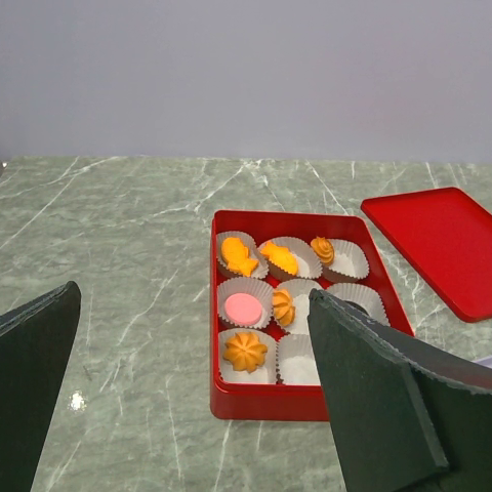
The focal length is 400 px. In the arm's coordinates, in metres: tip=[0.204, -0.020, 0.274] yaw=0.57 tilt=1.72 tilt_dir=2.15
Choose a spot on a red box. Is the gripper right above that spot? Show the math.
Red box: pixel (243, 402)
Where the gripper would land: below the image
Offset right in the image ≈ 0.052 m
Offset up in the image ≈ 0.077 m
Image right, in the arm's axes = (cos(yaw), sin(yaw)) = (cos(0.57), sin(0.57)) = (0.842, 0.540)
Image up, in the arm's axes = (-sin(yaw), cos(yaw)) = (-0.540, 0.842)
Move = offset right * image right + offset up * image up = 0.052 * (0.842, 0.540) + 0.077 * (-0.540, 0.842) = (0.002, 0.093) m
New position = tip + move = (0.204, -0.020) + (0.002, 0.093) = (0.206, 0.073) m
Length of the move = sqrt(0.002^2 + 0.093^2) = 0.093 m
Lined up (within 0.02 m)? 0.093 >= 0.02, so no
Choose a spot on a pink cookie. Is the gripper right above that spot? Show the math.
Pink cookie: pixel (243, 308)
Where the gripper would land: below the image
Offset right in the image ≈ 0.062 m
Offset up in the image ≈ 0.208 m
Image right, in the arm's axes = (cos(yaw), sin(yaw)) = (cos(0.57), sin(0.57)) = (0.842, 0.540)
Image up, in the arm's axes = (-sin(yaw), cos(yaw)) = (-0.540, 0.842)
Move = offset right * image right + offset up * image up = 0.062 * (0.842, 0.540) + 0.208 * (-0.540, 0.842) = (-0.060, 0.209) m
New position = tip + move = (0.204, -0.020) + (-0.060, 0.209) = (0.144, 0.189) m
Length of the move = sqrt((-0.060)^2 + 0.209^2) = 0.217 m
Lined up (within 0.02 m)? 0.217 >= 0.02, so no
